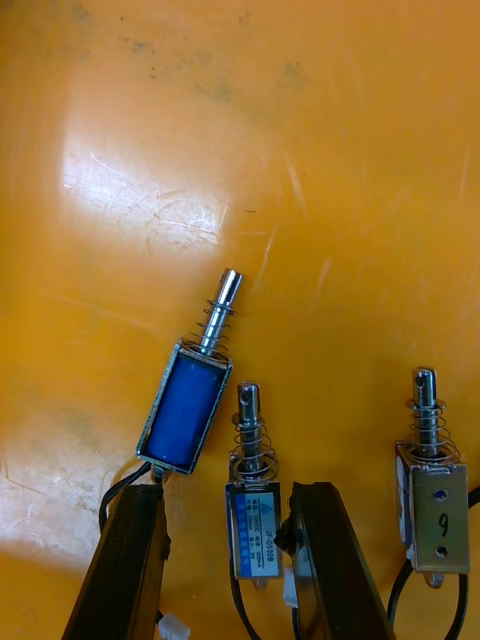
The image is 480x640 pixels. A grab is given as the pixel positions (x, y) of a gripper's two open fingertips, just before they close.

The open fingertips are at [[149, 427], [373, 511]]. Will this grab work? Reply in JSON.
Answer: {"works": false, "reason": "blocked"}

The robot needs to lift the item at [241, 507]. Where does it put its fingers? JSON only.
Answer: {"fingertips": [[196, 488], [312, 509]]}

